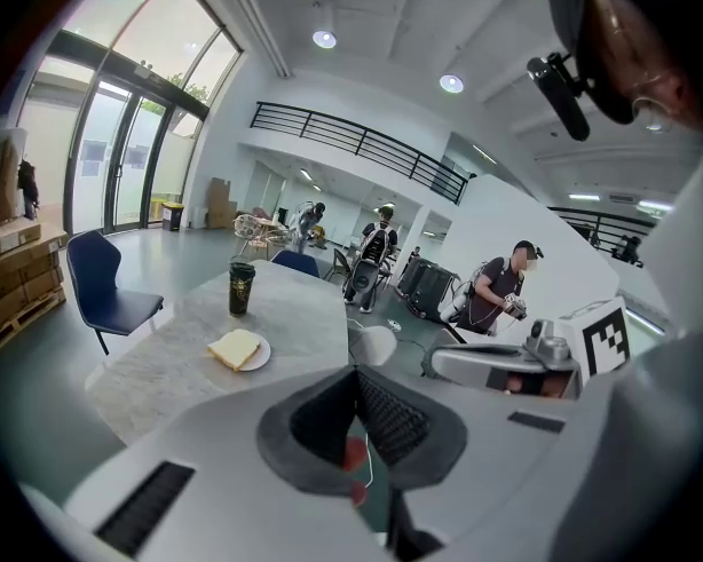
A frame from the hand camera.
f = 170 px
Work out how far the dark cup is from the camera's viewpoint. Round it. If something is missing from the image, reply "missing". 0.5 m
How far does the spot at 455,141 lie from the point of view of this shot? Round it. 3.4 m
